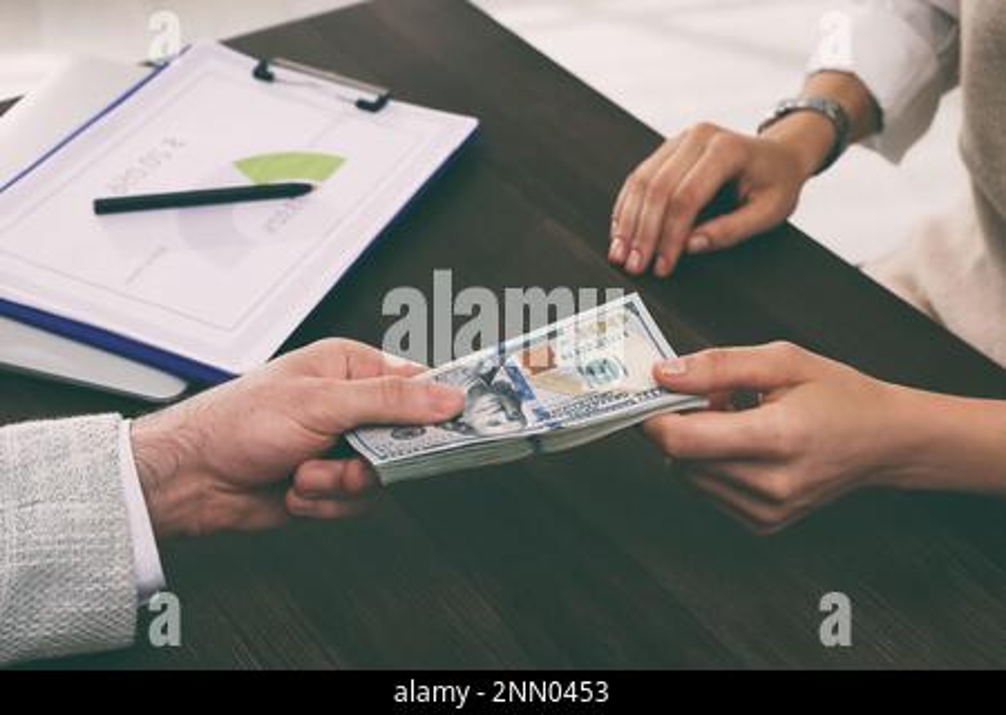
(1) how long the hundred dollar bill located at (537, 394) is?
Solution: 15.9 cm
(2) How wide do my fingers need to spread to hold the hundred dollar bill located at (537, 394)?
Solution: 5.8 cm
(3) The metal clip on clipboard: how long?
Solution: 8.5 cm
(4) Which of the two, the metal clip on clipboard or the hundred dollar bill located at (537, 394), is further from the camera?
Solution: the metal clip on clipboard
